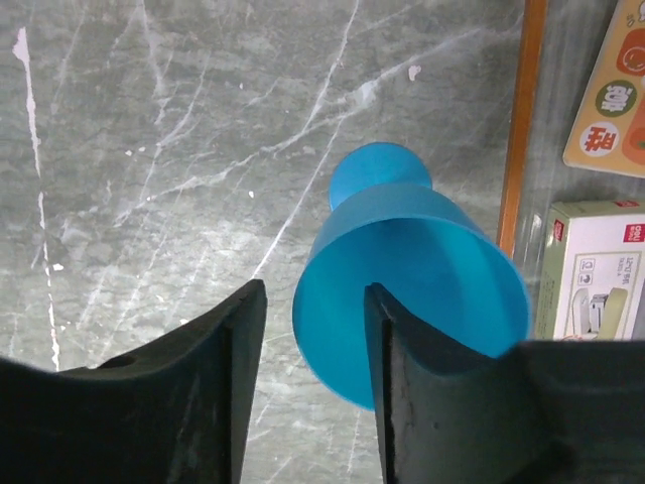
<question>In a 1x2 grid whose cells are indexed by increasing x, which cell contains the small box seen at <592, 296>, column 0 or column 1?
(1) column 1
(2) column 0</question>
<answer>1</answer>
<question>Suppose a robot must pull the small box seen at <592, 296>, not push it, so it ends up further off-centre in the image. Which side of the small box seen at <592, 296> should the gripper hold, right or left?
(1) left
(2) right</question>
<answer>2</answer>
